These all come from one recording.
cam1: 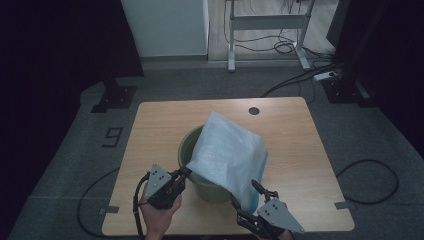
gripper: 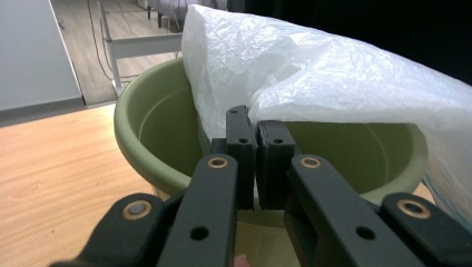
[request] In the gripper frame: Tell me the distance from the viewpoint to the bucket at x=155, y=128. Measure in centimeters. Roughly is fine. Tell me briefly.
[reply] About 21 centimetres from the camera.
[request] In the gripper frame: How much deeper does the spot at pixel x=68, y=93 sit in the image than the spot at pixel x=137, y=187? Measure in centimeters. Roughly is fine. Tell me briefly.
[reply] It's 129 centimetres deeper.
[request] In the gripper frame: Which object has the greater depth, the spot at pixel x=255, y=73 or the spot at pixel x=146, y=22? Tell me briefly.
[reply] It would be the spot at pixel x=146, y=22.
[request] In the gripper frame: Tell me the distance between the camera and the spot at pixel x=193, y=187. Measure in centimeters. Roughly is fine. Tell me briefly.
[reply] Estimated at 6 centimetres.
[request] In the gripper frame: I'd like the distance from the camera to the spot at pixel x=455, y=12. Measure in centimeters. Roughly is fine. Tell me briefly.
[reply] Roughly 91 centimetres.
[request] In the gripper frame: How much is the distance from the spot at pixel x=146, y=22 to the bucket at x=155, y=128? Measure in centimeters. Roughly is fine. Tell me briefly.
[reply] Around 412 centimetres, point to point.
